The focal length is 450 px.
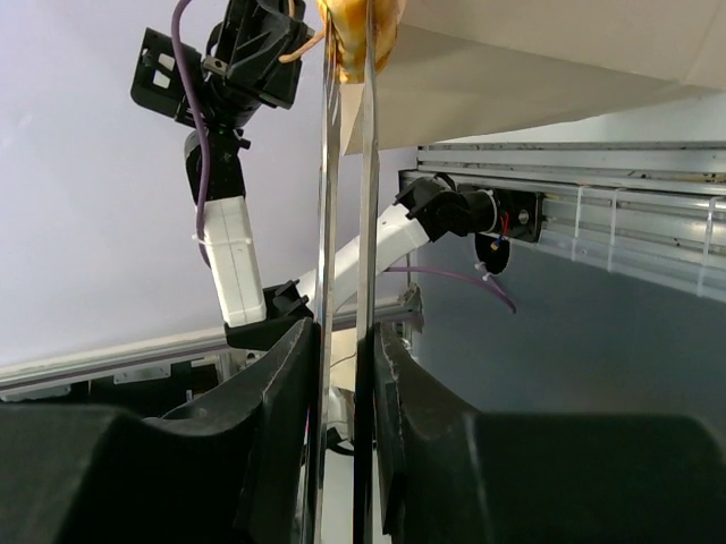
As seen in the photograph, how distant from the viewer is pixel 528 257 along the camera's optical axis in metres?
0.636

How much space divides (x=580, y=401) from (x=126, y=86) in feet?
2.770

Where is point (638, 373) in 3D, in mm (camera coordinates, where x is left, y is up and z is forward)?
(-306, -106, 490)

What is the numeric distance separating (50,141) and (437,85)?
0.695 meters

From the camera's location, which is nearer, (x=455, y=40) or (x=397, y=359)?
(x=397, y=359)

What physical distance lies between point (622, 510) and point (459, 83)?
32.0 cm

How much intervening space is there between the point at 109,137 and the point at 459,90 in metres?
0.661

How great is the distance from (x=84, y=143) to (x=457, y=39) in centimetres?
70.3

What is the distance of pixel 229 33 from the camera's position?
1.254 ft

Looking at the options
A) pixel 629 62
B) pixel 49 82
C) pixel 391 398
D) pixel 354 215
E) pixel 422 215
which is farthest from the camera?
pixel 354 215

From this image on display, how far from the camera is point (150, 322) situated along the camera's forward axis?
0.839 metres

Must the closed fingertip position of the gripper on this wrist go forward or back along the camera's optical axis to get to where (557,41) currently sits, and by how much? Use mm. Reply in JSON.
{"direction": "forward", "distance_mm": 135}

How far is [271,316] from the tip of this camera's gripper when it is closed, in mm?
479

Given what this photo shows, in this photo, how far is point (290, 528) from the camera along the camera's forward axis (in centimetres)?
8.1

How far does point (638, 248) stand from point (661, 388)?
0.150 meters

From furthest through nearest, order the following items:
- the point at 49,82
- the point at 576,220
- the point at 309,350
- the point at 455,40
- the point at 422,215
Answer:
the point at 49,82 > the point at 422,215 > the point at 576,220 > the point at 455,40 > the point at 309,350

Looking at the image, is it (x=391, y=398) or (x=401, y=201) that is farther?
(x=401, y=201)

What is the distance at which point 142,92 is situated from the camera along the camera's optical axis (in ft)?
1.372

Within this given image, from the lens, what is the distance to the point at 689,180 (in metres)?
0.412

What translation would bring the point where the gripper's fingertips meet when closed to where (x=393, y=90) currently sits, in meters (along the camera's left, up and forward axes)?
(-0.026, 0.145, 0.151)

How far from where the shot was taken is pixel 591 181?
0.515m

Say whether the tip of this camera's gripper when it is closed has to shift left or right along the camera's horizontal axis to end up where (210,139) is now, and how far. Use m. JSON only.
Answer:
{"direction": "left", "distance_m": 0.151}

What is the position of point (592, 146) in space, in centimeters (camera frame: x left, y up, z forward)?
(-26.2, 15.1, 50.3)

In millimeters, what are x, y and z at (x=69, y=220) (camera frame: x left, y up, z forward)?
(500, 99, 748)

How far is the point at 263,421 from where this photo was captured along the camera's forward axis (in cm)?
7.0

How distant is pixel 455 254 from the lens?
82.0cm
